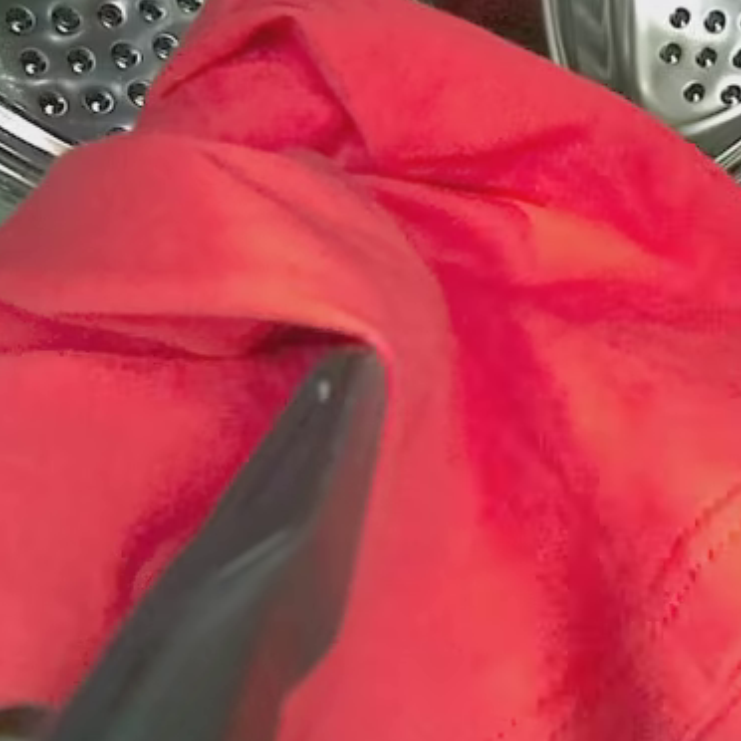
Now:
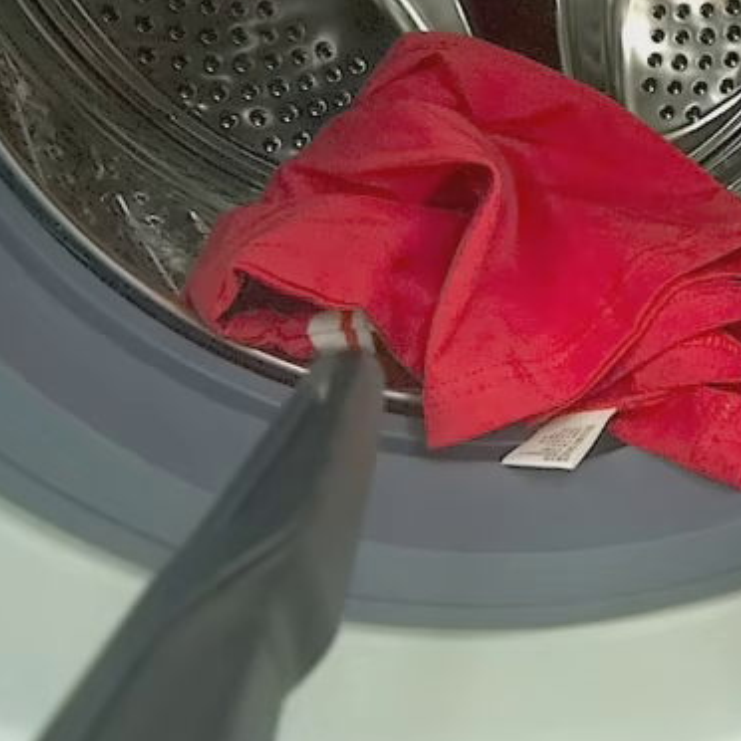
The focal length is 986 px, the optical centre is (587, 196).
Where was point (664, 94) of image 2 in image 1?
[691, 67]
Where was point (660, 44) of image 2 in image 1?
out of view
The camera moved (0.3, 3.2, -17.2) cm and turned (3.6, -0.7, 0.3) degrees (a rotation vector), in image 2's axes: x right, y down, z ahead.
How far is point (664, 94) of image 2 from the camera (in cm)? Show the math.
Match in image 1: (691, 67)
Lens distortion: small
Corrected for the turn = (691, 67) rotated by (-3.6, 0.7, -0.3) degrees = (702, 129)
Shift in x = 702 - 664 = 38 px
Pixels from centre = 702 - 587 = 115 px
Depth = (focal length * move right - pixels from centre * move ahead) / shift = (986 * 0.3 - 115 * (-17.2)) / 38 = (295.8 - (-1978)) / 38 = 2273.8 / 38 = 59.8 cm
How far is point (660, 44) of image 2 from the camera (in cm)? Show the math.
Match in image 1: out of view, so can't triangulate
Estimated depth: about 57.4 cm
